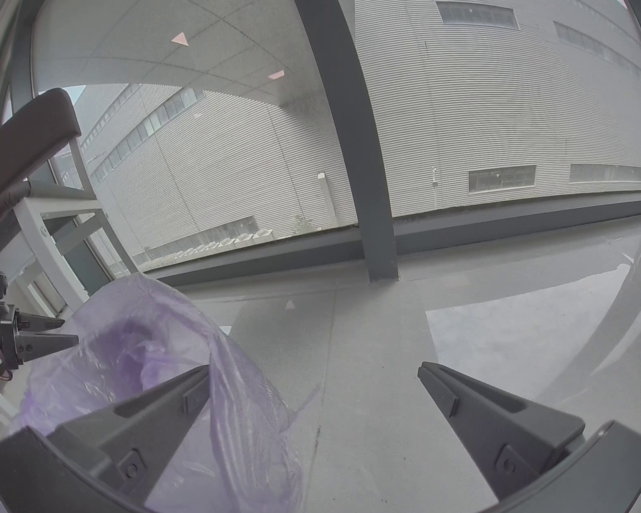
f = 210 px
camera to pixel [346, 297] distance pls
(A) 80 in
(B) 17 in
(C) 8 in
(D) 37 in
(B) 17 in
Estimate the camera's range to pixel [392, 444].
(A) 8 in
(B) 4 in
(A) 8 in
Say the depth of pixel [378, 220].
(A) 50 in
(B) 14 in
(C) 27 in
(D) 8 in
(B) 14 in
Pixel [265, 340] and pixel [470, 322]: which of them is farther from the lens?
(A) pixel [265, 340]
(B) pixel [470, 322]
(A) pixel [265, 340]
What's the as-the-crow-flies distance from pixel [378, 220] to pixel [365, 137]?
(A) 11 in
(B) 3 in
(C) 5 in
(C) 5 in
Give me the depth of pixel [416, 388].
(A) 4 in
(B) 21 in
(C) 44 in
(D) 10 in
(D) 10 in
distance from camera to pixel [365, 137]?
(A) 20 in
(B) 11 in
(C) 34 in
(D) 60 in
(B) 11 in
